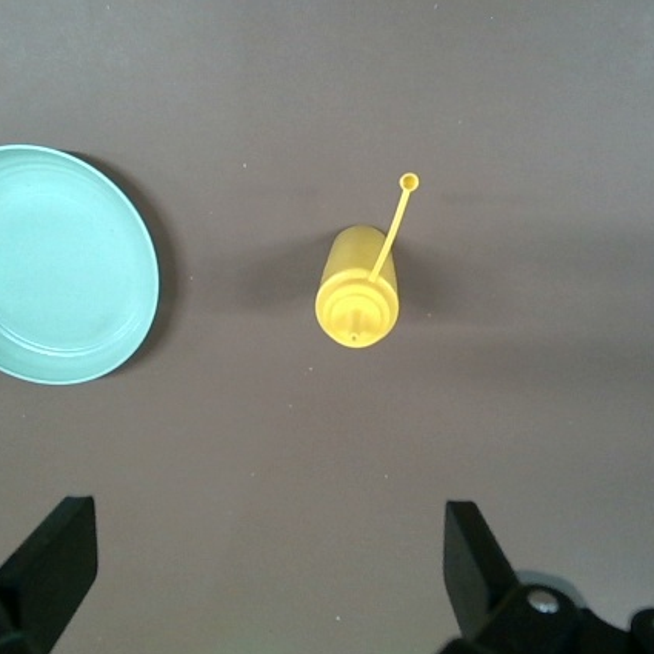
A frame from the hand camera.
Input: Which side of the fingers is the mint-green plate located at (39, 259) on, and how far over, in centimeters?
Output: Should be 21.6 cm to the left.
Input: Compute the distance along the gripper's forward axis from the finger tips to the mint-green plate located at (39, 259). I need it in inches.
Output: Estimated 13.4 in.
